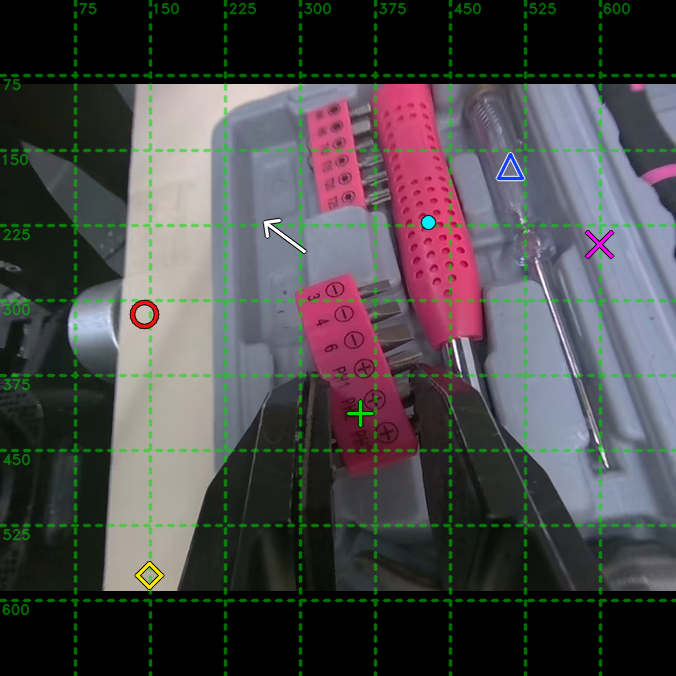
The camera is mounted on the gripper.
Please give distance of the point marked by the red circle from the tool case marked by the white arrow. 62 millimeters
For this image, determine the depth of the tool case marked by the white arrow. 159 millimeters
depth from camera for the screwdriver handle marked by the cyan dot 126 millimeters
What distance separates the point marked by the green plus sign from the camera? 96 millimeters
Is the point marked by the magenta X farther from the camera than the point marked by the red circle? no
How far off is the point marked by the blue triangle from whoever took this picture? 133 millimeters
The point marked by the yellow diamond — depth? 134 millimeters
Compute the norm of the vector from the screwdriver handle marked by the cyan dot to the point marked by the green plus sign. 65 millimeters
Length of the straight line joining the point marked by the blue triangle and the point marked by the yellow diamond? 178 millimeters
